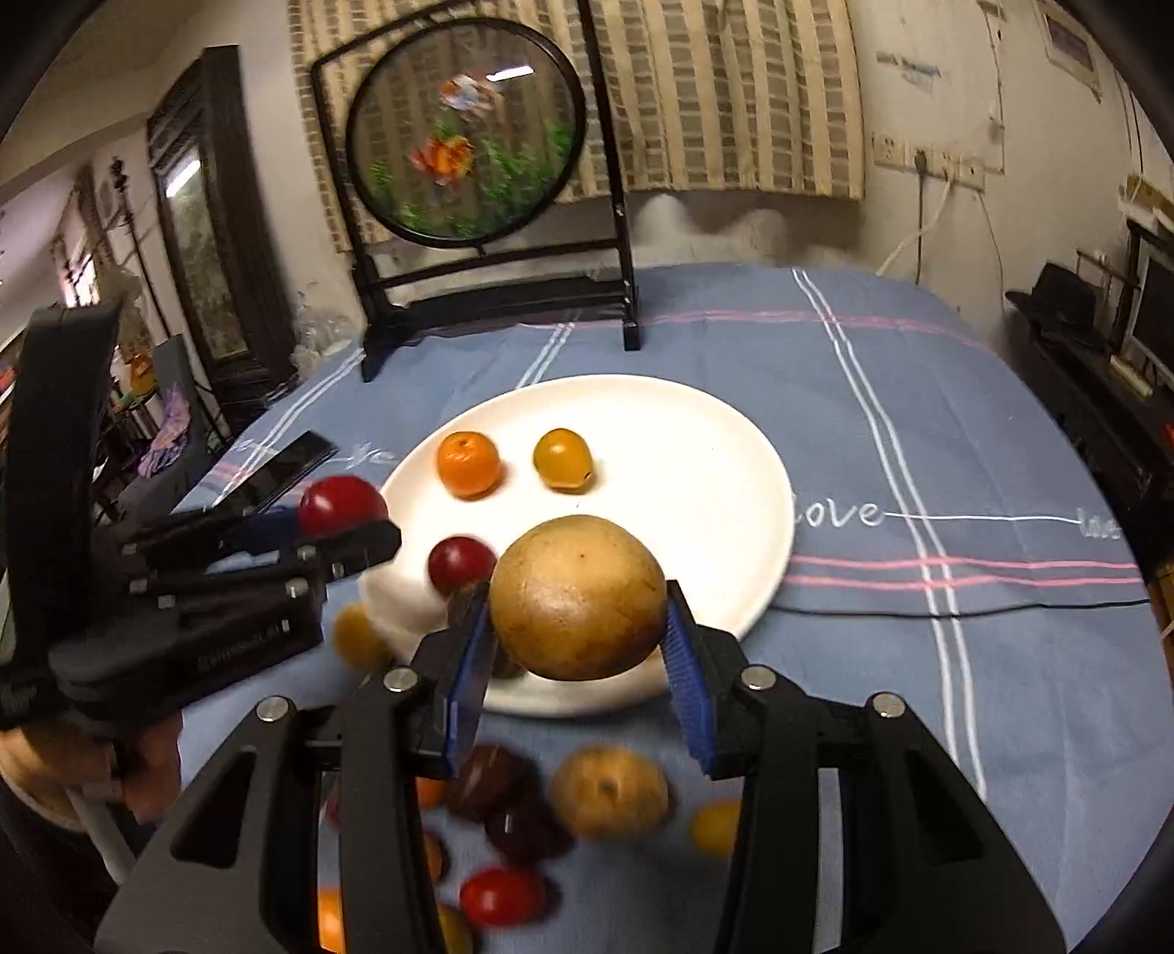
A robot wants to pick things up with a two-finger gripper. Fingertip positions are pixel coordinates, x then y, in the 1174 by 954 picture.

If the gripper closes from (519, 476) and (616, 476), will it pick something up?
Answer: Yes

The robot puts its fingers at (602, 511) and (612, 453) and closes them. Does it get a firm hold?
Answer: No

